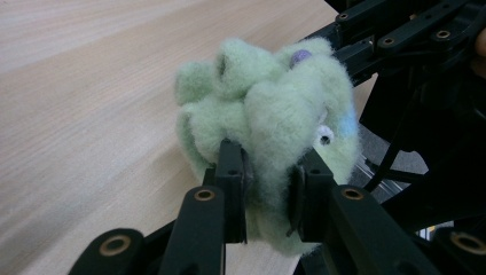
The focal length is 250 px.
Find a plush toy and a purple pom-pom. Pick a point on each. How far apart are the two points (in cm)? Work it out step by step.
Plush toy: pixel (268, 100), depth ~ 8.2 cm
Purple pom-pom: pixel (300, 54), depth ~ 10.1 cm
Difference in the image plane ~ 2.6 cm
Depth difference = 10.1 - 8.2 = 1.9 cm
Total distance = sqrt(difference in the image plane**2 + depth difference**2) = sqrt(2.6**2 + 1.9**2) = 3.2 cm
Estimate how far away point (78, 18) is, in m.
0.167
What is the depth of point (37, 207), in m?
0.109
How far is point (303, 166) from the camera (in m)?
0.078
